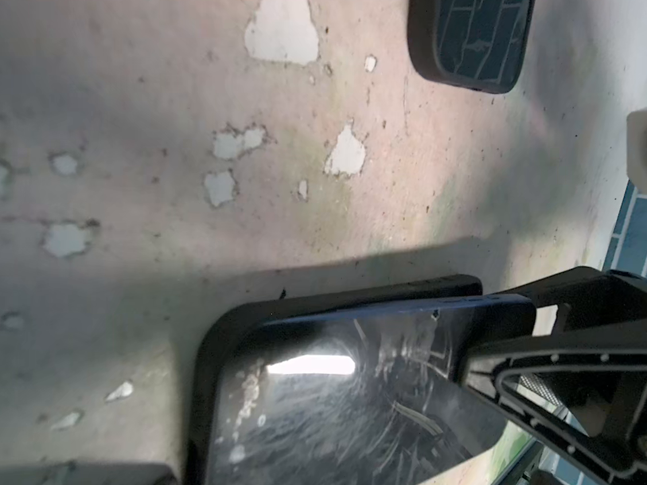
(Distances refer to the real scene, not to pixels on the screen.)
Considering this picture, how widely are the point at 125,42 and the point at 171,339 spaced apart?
5.5 cm

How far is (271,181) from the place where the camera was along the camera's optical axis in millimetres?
99

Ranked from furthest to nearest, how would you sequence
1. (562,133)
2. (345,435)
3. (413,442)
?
(562,133)
(413,442)
(345,435)

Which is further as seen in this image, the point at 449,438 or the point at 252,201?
the point at 449,438

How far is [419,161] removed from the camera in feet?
0.469

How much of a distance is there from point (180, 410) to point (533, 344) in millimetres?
119

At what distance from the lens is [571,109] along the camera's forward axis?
259 millimetres

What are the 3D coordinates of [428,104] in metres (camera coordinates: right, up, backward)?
(0.038, 0.046, -0.139)

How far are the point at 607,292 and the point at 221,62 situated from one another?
0.184 meters

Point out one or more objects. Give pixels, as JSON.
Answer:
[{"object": "pliant case", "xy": [354, 300]}]

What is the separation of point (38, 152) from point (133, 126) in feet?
0.050

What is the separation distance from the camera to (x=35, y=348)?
0.071 metres

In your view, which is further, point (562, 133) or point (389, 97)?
point (562, 133)

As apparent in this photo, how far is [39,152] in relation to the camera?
0.067 meters

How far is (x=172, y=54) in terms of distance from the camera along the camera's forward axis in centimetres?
7.7

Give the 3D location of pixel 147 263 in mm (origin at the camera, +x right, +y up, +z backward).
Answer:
(-35, -4, -82)

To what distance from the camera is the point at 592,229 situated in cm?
41.6

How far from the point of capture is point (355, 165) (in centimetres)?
11.8
